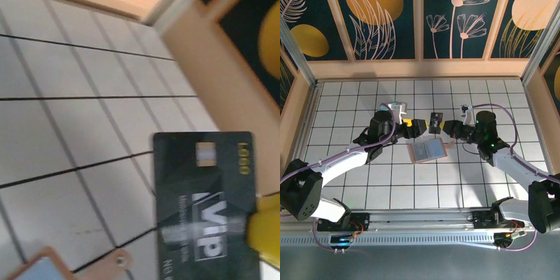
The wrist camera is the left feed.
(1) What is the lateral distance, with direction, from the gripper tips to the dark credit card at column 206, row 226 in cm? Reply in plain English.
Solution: Lining my fingers up with the dark credit card at column 206, row 226 takes a sideways move of 3.1 cm right.
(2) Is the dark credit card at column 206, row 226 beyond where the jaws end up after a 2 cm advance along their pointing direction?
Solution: Yes
